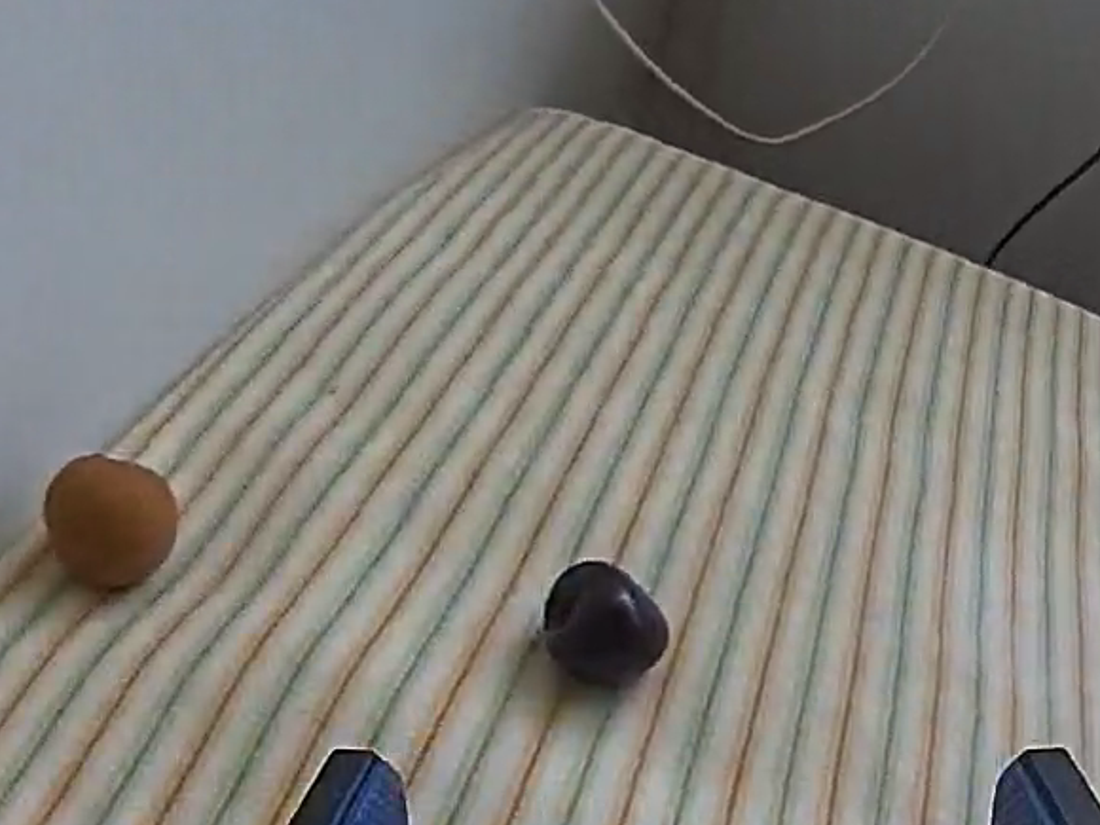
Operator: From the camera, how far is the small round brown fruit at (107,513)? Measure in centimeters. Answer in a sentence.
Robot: Relative to the camera, the small round brown fruit at (107,513) sits at a depth of 20.0cm.
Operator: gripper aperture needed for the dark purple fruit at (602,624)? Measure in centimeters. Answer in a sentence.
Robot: The dark purple fruit at (602,624) has a width of 2.5cm.
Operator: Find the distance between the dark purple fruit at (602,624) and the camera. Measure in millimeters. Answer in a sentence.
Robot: The dark purple fruit at (602,624) has a depth from the camera of 217mm.
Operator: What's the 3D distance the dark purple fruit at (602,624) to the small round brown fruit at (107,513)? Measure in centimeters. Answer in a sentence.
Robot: The small round brown fruit at (107,513) lies at a distance from the dark purple fruit at (602,624) of about 9.7cm.
